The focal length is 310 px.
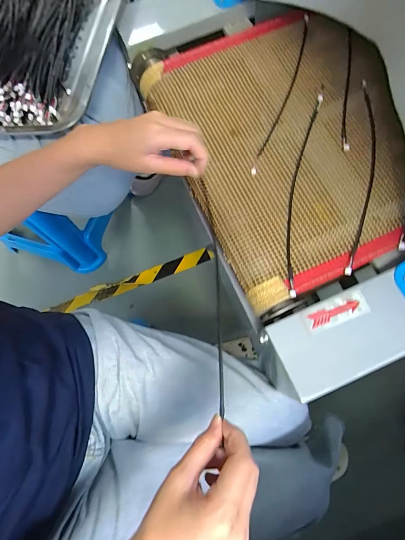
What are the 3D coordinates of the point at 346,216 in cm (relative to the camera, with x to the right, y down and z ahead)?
(17.5, -6.5, 38.2)

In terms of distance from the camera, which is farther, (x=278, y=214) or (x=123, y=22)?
(x=123, y=22)

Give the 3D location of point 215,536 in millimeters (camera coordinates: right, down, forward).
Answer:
(8, 167, 197)

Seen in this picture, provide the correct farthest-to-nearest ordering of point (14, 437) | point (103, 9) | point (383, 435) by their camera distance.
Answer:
1. point (383, 435)
2. point (103, 9)
3. point (14, 437)

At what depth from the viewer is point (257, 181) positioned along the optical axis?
1.313ft

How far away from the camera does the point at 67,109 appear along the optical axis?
17.55 inches

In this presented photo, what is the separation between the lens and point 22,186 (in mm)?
333

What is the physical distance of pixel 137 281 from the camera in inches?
39.41

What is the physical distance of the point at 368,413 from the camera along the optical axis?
87.2 centimetres

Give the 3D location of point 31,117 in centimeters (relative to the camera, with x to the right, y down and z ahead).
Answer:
(-24.1, -21.4, 44.2)

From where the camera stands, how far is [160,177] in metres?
1.032

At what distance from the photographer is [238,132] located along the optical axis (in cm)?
42.2

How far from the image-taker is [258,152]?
0.411 meters

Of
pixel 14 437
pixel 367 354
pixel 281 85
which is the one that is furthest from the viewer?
pixel 281 85

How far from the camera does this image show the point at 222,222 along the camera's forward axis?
39.9cm

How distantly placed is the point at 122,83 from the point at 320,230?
0.390 m

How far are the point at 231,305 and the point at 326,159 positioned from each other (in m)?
0.650

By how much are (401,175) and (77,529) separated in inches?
22.45

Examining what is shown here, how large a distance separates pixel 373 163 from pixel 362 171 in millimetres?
21

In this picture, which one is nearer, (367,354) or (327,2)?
(367,354)

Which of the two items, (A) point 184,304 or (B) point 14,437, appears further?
(A) point 184,304

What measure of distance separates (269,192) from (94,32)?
372mm

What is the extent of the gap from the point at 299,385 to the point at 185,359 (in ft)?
0.560
